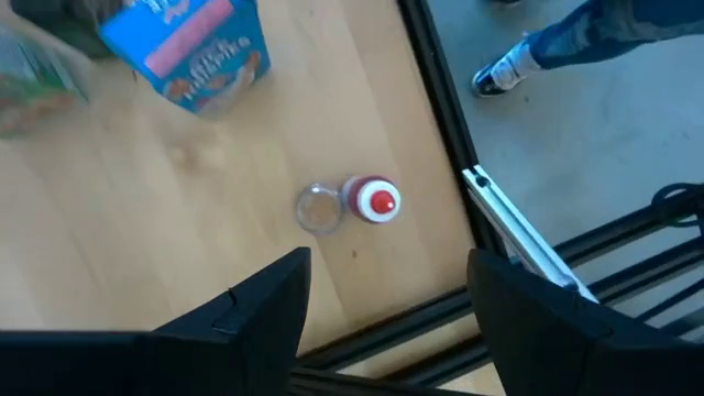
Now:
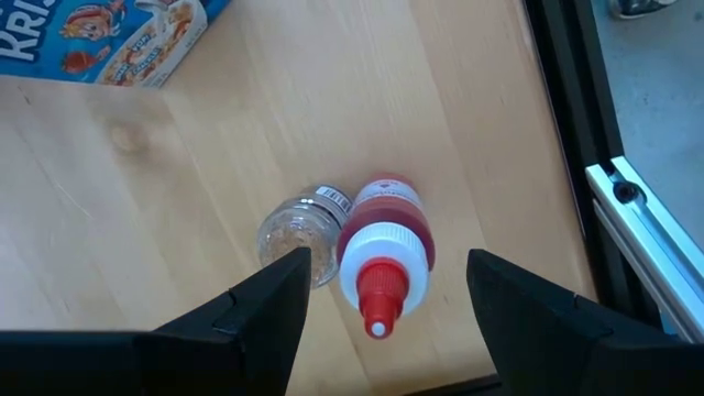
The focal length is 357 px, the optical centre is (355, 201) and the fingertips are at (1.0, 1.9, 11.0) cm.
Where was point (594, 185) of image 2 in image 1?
[467, 180]
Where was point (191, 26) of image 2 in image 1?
[244, 87]
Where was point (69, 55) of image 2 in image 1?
[201, 98]
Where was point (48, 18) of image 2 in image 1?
[208, 80]
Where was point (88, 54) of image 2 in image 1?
[207, 99]
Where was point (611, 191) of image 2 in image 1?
[475, 182]
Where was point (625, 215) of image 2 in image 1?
[483, 193]
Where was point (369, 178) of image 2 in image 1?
[346, 176]
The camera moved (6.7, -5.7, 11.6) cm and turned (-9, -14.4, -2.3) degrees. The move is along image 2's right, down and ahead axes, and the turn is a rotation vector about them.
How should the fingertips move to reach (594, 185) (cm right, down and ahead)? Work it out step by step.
Match in image 1: (467, 180)
Lens distortion: small
Without the rotation = (467, 180) rotated by (9, 14.4, 2.3) degrees = (583, 123)
Disparity in y = 123 − 185 = -62 px
Pixels from centre = 123 − 201 = -78 px
Depth = (focal length × move down − pixels from centre × move ahead) / disparity = (357 × (-5.7) − (-78) × 11.6) / (-62) = (-2034.9 − (-904.8)) / (-62) = -1130.1 / (-62) = 18.2 cm
Right of the camera ≈ 12.4 cm
Down from the camera ≈ -0.8 cm
From the fingertips = (right, down, depth) − fingertips = (12.4, -0.8, 18.2) − (1.0, 1.9, 11.0) = (11.4, -2.7, 7.2) cm
If I closed now, would that point be between the fingertips? no
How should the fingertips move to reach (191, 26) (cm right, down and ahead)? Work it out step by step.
Match in image 1: (244, 87)
Lens distortion: small
Without the rotation = (244, 87) rotated by (9, 14.4, 2.3) degrees = (339, 25)
Disparity in x = 339 − 191 = 148 px
Pixels from centre = 339 − 355 = -16 px
Depth = (focal length × move right − pixels from centre × move ahead) / disparity = (357 × 6.7 − (-16) × 11.6) / 148 = (2391.9 − (-185.6)) / 148 = 2577.5 / 148 = 17.4 cm
Right of the camera = (x − centre x) × depth / focal length = (191 − 355) × 17.4 / 357 = -8.0 cm
Down from the camera = (y − centre y) × depth / focal length = (26 − 201) × 17.4 / 357 = -8.5 cm
From the fingertips = (right, down, depth) − fingertips = (-8.0, -8.5, 17.4) − (1.0, 1.9, 11.0) = (-9.0, -10.4, 6.4) cm
If I closed now, would that point be between the fingertips? no
